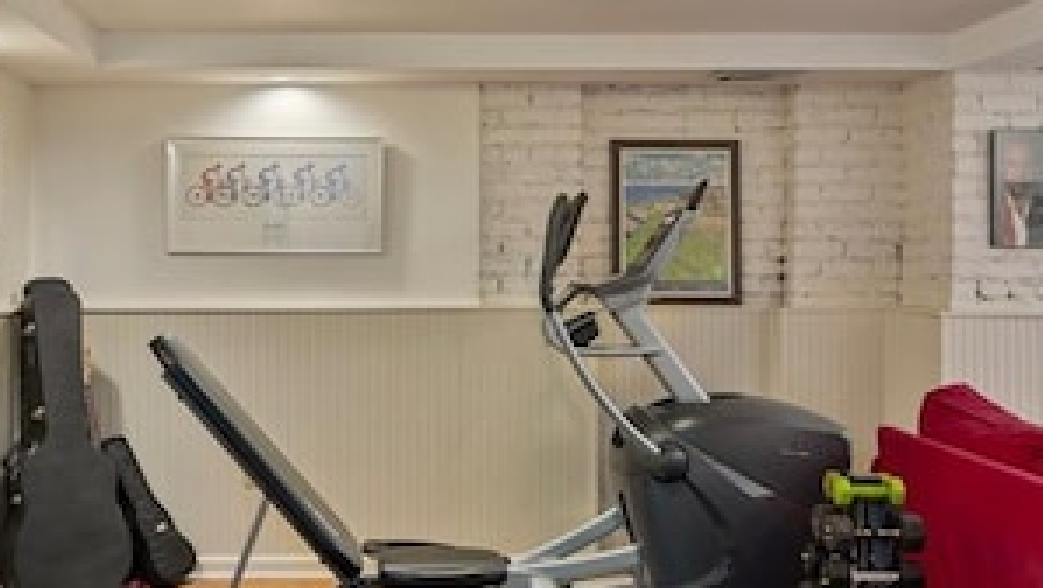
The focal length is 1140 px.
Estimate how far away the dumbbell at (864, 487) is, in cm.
320.3
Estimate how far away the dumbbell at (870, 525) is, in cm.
314.6
